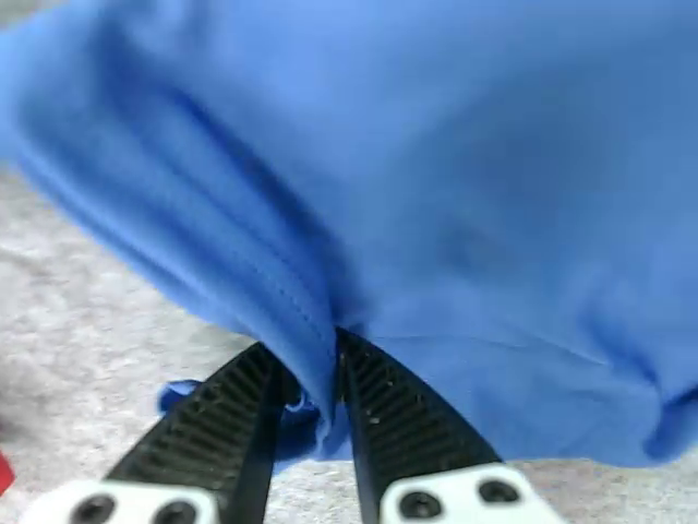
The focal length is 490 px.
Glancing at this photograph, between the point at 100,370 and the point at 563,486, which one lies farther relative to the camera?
the point at 563,486

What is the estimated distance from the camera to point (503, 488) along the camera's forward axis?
0.075 meters

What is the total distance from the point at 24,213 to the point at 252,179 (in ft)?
0.200

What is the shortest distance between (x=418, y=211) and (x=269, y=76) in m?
0.047

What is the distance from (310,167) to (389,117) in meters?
0.022

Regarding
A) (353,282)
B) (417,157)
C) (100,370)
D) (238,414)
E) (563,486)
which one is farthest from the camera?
(563,486)

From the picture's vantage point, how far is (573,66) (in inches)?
4.02

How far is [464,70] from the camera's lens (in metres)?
0.102

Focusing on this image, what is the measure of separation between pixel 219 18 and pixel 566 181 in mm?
85

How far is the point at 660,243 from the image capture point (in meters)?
0.128

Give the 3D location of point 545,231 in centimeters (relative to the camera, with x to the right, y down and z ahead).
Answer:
(5.3, -0.7, 12.8)

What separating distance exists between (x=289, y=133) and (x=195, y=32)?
2.7 centimetres

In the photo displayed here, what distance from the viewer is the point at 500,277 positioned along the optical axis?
0.439ft

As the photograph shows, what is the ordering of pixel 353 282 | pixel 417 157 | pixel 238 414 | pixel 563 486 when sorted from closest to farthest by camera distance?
pixel 238 414, pixel 417 157, pixel 353 282, pixel 563 486

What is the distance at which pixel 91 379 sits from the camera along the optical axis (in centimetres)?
16.6

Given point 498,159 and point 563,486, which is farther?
point 563,486

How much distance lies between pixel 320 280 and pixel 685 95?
0.303ft

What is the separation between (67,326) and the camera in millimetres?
152

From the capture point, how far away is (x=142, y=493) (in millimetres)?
74

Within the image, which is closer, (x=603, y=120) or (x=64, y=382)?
(x=603, y=120)

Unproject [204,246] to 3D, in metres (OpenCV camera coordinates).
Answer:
(-0.032, -0.003, 0.121)

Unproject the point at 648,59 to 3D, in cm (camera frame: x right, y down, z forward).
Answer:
(6.4, -4.1, 10.2)

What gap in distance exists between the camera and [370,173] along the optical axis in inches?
4.55
